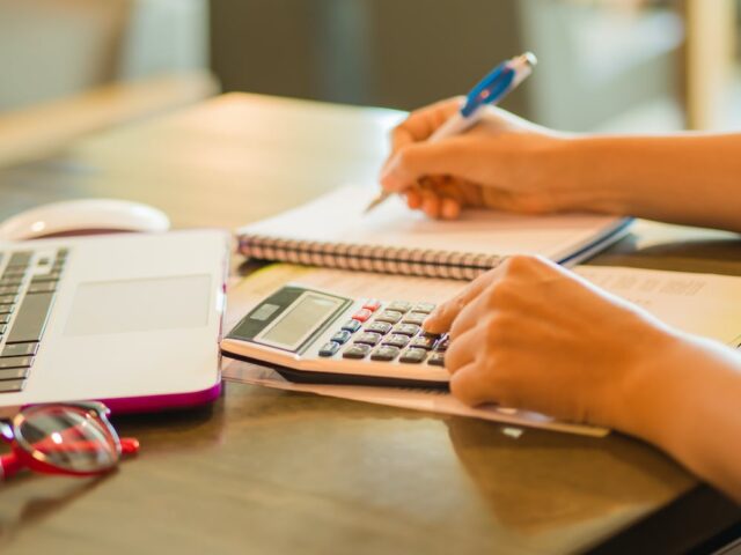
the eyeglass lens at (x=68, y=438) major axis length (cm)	4.4
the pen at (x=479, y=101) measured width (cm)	1.4
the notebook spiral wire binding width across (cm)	1.3
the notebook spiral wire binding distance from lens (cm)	97.1
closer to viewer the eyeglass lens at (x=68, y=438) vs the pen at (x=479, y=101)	eyeglass lens
